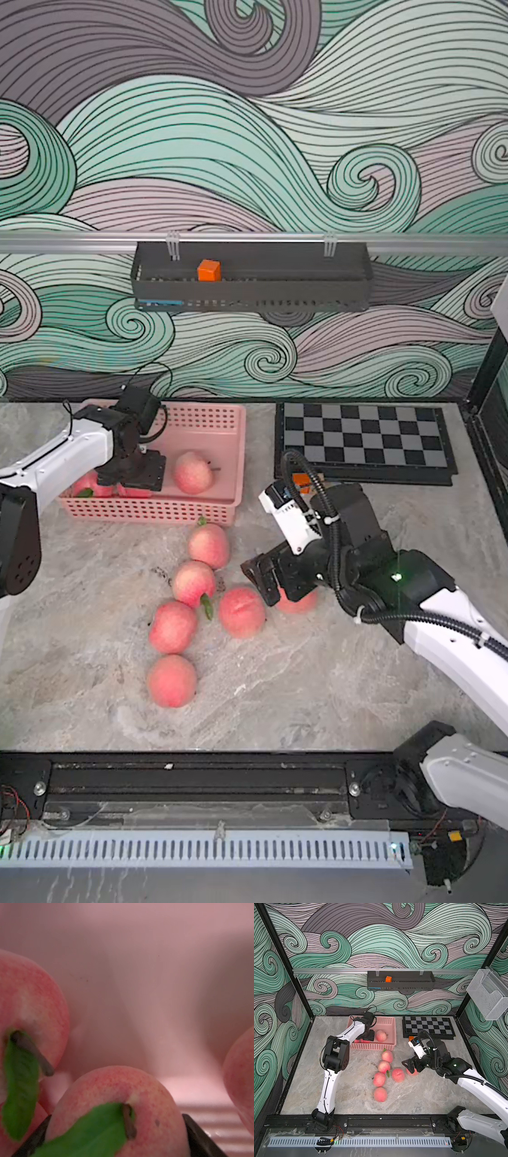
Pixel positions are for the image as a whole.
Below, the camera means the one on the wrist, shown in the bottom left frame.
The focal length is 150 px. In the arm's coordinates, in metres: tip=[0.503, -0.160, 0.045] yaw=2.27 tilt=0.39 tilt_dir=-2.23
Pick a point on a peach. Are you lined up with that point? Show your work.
Peach: at (149, 1108)
Spot straight below the gripper: (120, 1097)
Gap right in the image: about 0.016 m
Gap up in the image: about 0.021 m, after correcting for the viewing angle (in raw pixels, the point is below the landing spot)
Image right, in the arm's axes = (cos(yaw), sin(yaw)) = (cos(2.27), sin(2.27)) = (-0.644, 0.765)
Image up, in the arm's axes = (-sin(yaw), cos(yaw)) = (-0.765, -0.644)
Move = gap right * image right + gap up * image up = 0.016 * (-0.644, 0.765) + 0.021 * (-0.765, -0.644) = (-0.026, -0.001) m
New position = tip + move = (0.503, -0.160) + (-0.026, -0.001) = (0.477, -0.161) m
Length of the move = sqrt((-0.026)^2 + (-0.001)^2) = 0.026 m
Lined up (within 0.02 m)? 0.026 >= 0.02, so no
